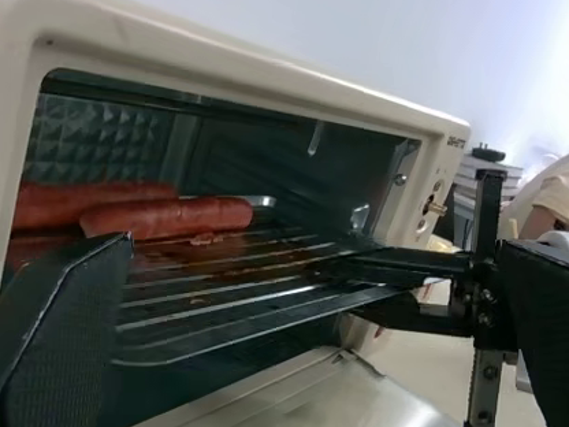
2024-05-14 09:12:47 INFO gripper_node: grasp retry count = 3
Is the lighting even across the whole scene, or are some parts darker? Dark inside, bright at the upper right
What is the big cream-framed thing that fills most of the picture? It is a toaster oven with its door open.
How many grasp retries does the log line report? 3 retries
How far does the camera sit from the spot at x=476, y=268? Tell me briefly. Around 28.7 centimetres.
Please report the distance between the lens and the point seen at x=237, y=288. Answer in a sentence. It's about 24.9 centimetres away.
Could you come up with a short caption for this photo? Sausages on a toaster oven rack
